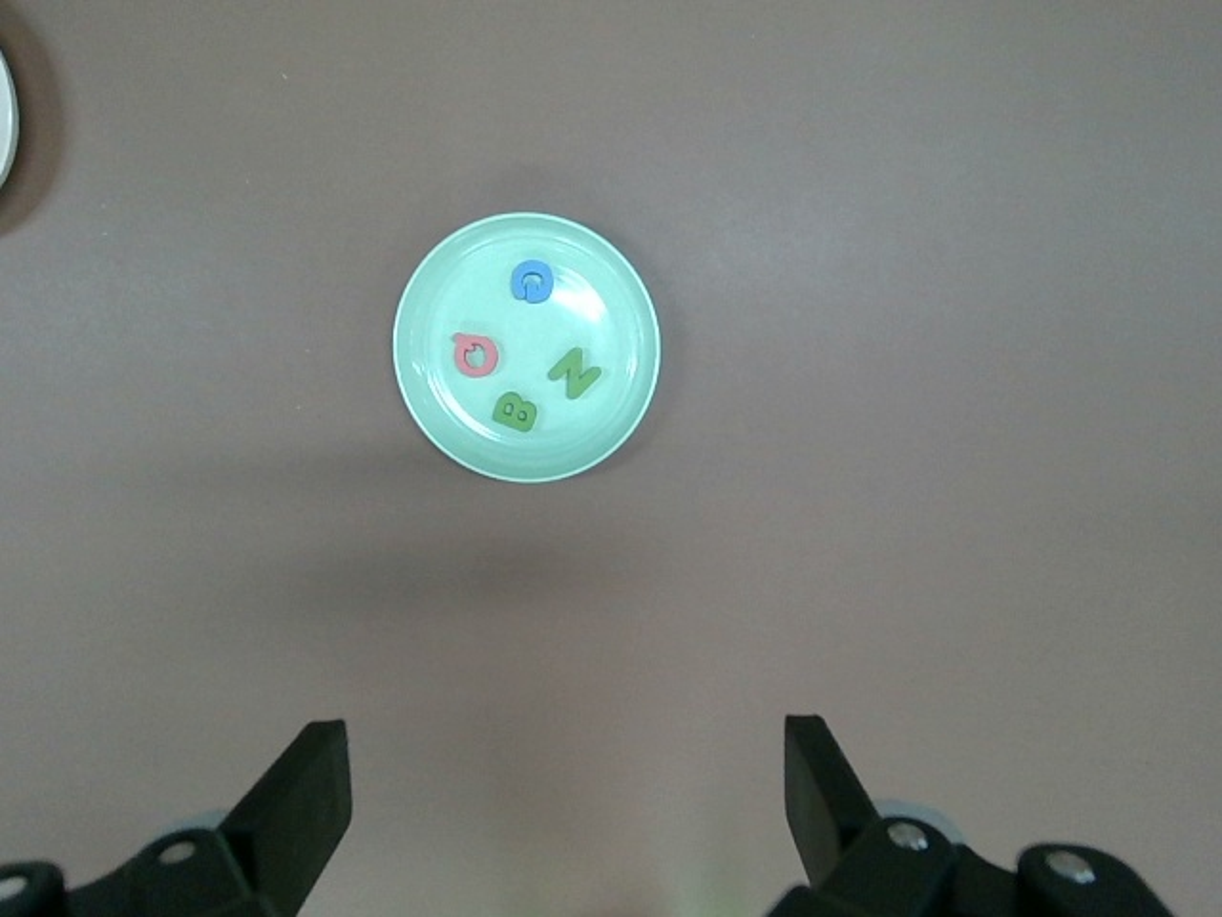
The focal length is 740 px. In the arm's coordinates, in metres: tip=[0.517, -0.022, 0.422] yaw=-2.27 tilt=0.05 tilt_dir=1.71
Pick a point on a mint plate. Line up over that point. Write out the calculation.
Mint plate: at (430, 287)
Going straight down, the gripper lands at: (615, 453)
Offset right in the image ≈ -0.135 m
Offset up in the image ≈ 0.129 m
Image right, in the arm's axes = (cos(yaw), sin(yaw)) = (cos(-2.27), sin(-2.27)) = (-0.644, -0.765)
Image up, in the arm's axes = (-sin(yaw), cos(yaw)) = (0.765, -0.644)
Move = offset right × image right + offset up × image up = -0.135 × (-0.644, -0.765) + 0.129 × (0.765, -0.644) = (0.186, 0.020) m
Target = tip + move = (0.517, -0.022) + (0.186, 0.020) = (0.703, -0.002) m
Distance to move = √(0.186² + 0.020²) = 0.187 m
Already lined up (within 0.02 m)? 0.187 ≥ 0.02, so no
